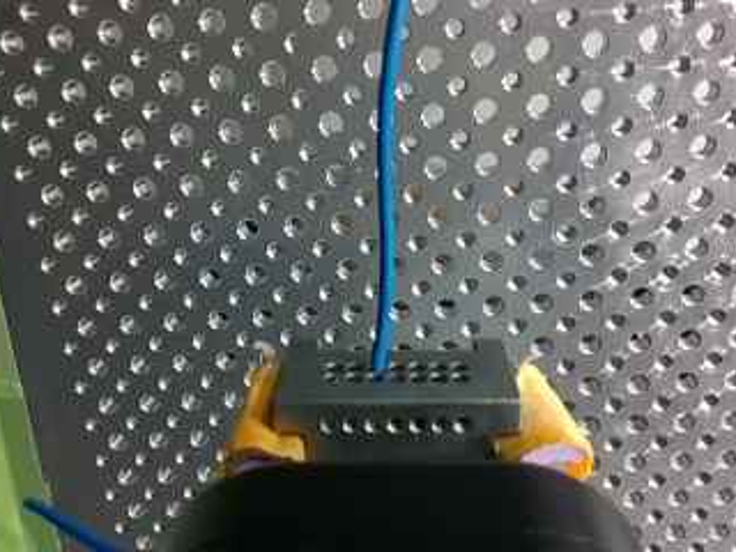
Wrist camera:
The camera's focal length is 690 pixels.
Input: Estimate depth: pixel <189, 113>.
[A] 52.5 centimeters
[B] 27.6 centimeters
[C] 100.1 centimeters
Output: [B]
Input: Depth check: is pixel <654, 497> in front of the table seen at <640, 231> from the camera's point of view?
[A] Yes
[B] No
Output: [B]
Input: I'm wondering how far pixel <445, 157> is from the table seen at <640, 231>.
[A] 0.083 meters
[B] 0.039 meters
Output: [A]
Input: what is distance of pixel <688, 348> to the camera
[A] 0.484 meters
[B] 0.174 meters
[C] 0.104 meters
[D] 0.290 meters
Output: [D]
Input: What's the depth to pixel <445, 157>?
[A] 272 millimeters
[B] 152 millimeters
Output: [A]
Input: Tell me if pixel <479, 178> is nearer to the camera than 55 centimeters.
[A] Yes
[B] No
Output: [A]
